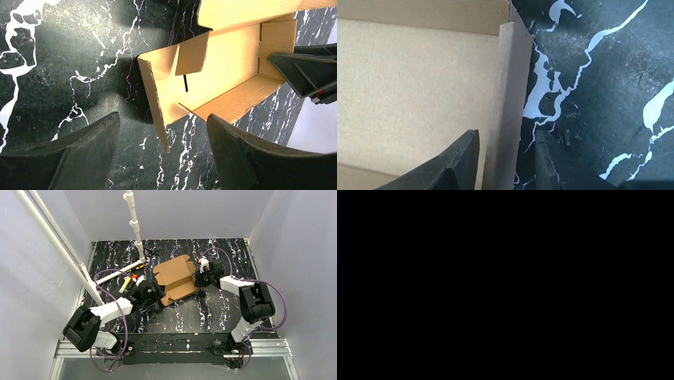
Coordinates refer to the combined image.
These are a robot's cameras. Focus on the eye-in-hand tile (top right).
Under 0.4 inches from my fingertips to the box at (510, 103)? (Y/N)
N
